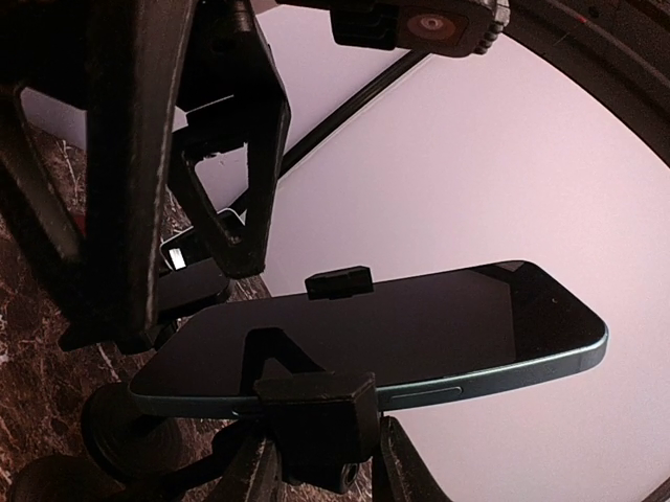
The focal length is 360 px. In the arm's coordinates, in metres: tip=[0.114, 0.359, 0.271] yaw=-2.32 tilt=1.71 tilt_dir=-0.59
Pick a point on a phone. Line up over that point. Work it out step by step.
Phone: pixel (475, 332)
Going straight down, the gripper lands at: (326, 433)
Gap right in the picture ≈ 0.004 m
Gap up in the picture ≈ 0.003 m
Picture right, in the arm's axes = (cos(yaw), sin(yaw)) = (cos(-2.32), sin(-2.32)) = (-0.681, -0.732)
Picture up, in the arm's axes = (-sin(yaw), cos(yaw)) = (0.732, -0.681)
Move = gap right × picture right + gap up × picture up = 0.004 × (-0.681, -0.732) + 0.003 × (0.732, -0.681) = (-0.001, -0.005) m
New position = tip + move = (0.114, 0.359) + (-0.001, -0.005) = (0.113, 0.354) m
Length of the move = √((-0.001)² + (-0.005)²) = 0.005 m
Lined up before moving (within 0.02 m)? 0.005 < 0.02, so yes
